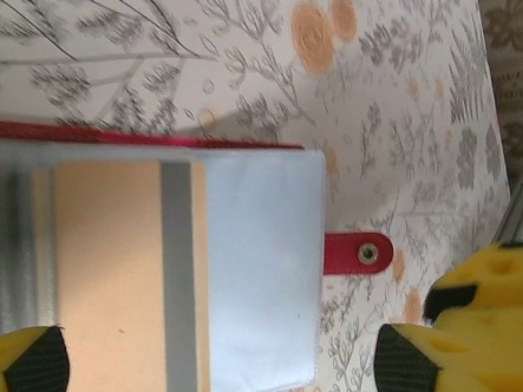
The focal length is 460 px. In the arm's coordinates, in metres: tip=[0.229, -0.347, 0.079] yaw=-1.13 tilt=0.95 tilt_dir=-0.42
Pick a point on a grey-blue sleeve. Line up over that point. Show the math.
Grey-blue sleeve: at (261, 261)
Going straight down, the gripper lands at: (88, 316)
Offset right in the image ≈ 0.065 m
Offset up in the image ≈ 0.011 m
Image right, in the arm's axes = (cos(yaw), sin(yaw)) = (cos(-1.13), sin(-1.13)) = (0.427, -0.904)
Image up, in the arm's axes = (-sin(yaw), cos(yaw)) = (0.904, 0.427)
Move = offset right × image right + offset up × image up = 0.065 × (0.427, -0.904) + 0.011 × (0.904, 0.427) = (0.038, -0.054) m
Goal = tip + move = (0.229, -0.347) + (0.038, -0.054) = (0.267, -0.401) m
Distance to move = √(0.038² + (-0.054)²) = 0.066 m
Lined up already (within 0.02 m)? 0.066 ≥ 0.02, so no
